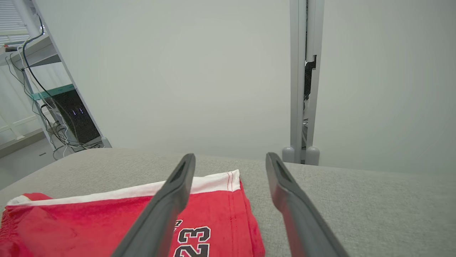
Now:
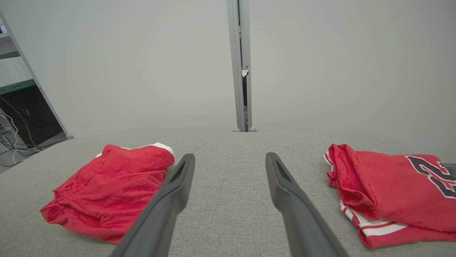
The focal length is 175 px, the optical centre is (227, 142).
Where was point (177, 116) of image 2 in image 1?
[211, 125]
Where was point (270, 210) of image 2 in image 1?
out of view
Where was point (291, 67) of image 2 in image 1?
[393, 55]
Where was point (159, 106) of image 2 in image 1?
[189, 112]
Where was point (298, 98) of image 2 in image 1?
[398, 106]
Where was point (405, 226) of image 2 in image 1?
out of view
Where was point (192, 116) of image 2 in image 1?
[229, 127]
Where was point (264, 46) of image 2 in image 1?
[346, 21]
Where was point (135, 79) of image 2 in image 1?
[163, 79]
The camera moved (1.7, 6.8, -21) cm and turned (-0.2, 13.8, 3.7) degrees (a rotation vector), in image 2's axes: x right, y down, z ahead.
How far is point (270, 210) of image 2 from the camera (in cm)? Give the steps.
Match in image 1: out of view, so can't triangulate
Depth by eye: about 26.0 cm
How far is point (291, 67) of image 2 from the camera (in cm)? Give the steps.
Match in image 1: (393, 55)
Lens distortion: too large to triangulate
Depth by eye: about 65.9 cm
